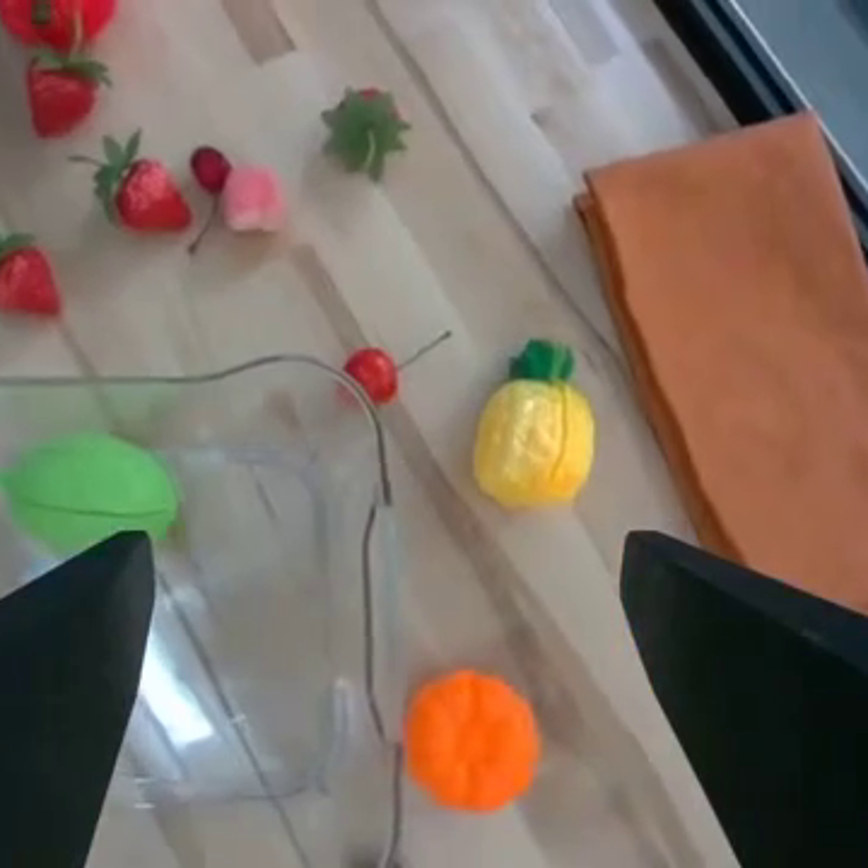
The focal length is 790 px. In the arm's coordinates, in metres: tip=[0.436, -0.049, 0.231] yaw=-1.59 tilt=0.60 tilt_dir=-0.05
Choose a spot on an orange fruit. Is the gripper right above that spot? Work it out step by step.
Orange fruit: pixel (468, 739)
Where the gripper would land: (355, 608)
Gap right in the picture: about 0.042 m
Gap up in the picture: about -0.049 m
Picture right, in the arm's axes = (cos(yaw), sin(yaw)) = (cos(-1.59), sin(-1.59)) = (-0.019, -1.000)
Picture up, in the arm's axes = (-sin(yaw), cos(yaw)) = (1.000, -0.019)
Move = gap right * picture right + gap up * picture up = 0.042 * (-0.019, -1.000) + (-0.049) * (1.000, -0.019) = (-0.050, -0.041) m
New position = tip + move = (0.436, -0.049) + (-0.050, -0.041) = (0.386, -0.090) m
Distance to move = sqrt((-0.050)^2 + (-0.041)^2) = 0.065 m
Lined up (within 0.02 m)? 0.065 >= 0.02, so no
